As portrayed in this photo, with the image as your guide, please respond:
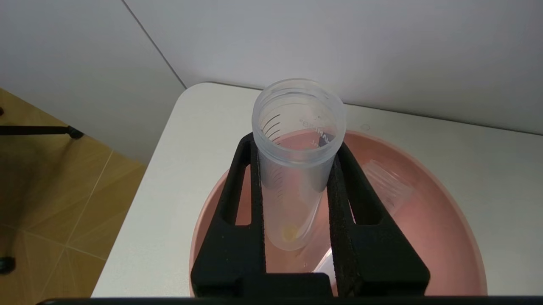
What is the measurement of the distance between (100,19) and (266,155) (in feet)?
0.726

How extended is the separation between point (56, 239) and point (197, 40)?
1.235 m

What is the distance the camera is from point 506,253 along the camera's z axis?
19.5 centimetres

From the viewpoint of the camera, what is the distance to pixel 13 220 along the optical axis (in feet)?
3.745

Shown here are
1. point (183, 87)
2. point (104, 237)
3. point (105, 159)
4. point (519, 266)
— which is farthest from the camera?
point (105, 159)

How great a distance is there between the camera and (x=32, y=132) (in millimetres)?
1150

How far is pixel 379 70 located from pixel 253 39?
9.9 centimetres

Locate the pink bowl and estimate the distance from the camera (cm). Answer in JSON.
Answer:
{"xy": [445, 220], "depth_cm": 14.8}

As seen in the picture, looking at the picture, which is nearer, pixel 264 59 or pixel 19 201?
pixel 264 59

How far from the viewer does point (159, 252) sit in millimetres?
237

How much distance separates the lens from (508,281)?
189mm

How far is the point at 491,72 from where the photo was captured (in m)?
0.178

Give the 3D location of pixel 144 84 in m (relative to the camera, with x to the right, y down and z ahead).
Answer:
(-0.151, -0.079, 0.329)

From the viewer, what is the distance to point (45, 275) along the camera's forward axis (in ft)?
3.375

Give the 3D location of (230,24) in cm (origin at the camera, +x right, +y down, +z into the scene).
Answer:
(-2.8, -9.4, 20.3)

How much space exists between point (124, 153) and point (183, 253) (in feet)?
2.087

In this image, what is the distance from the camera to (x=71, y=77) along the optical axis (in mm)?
351

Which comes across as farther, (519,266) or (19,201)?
(19,201)
